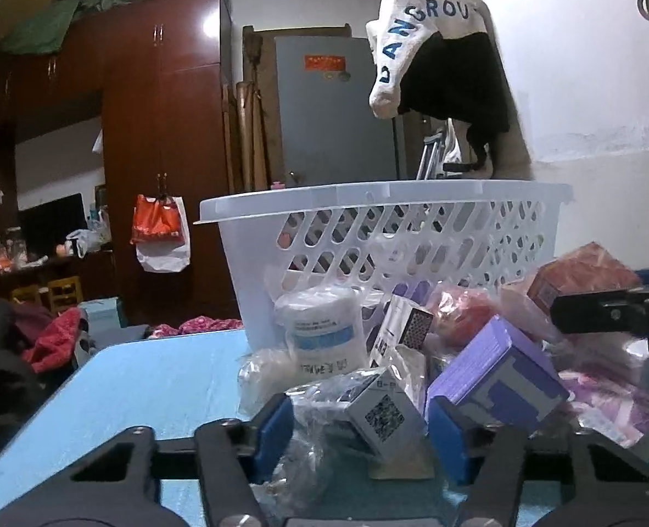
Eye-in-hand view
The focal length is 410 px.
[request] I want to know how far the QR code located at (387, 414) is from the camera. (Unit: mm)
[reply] around 141 mm
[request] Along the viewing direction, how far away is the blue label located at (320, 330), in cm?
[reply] around 20.9 cm
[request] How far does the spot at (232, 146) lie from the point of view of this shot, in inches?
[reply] around 93.4 in
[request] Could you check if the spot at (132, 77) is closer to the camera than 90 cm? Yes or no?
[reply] no
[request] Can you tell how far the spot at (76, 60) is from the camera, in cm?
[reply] around 203.3 cm
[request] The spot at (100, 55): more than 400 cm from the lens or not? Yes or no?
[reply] no
